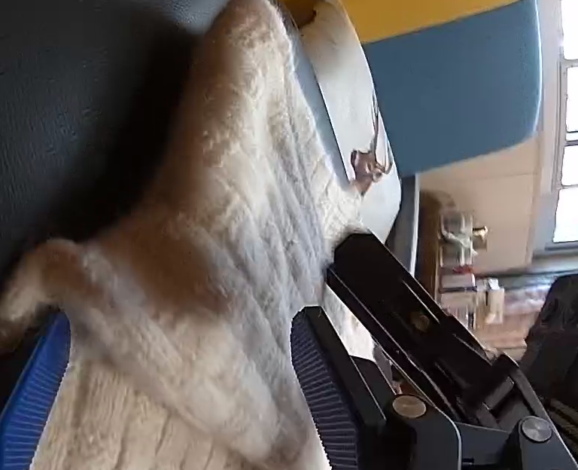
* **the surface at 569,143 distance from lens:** 131 centimetres.
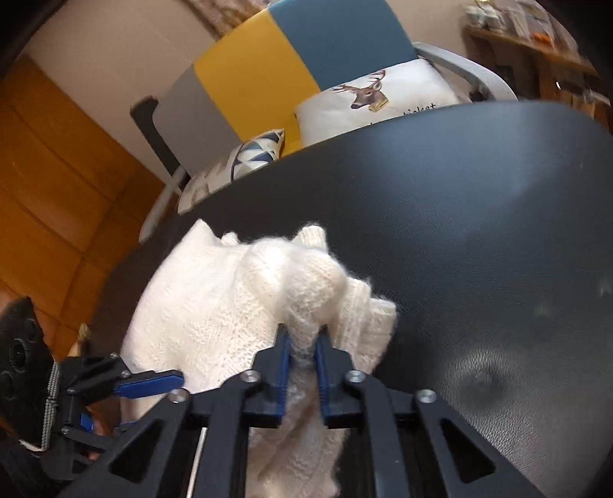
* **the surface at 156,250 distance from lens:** 48 centimetres.
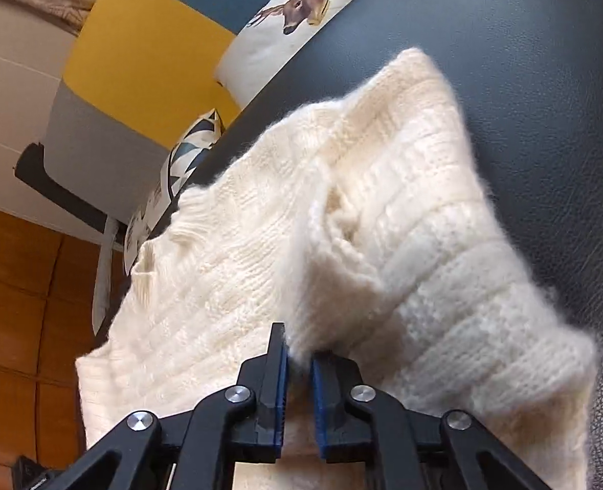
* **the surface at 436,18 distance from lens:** 14 centimetres.
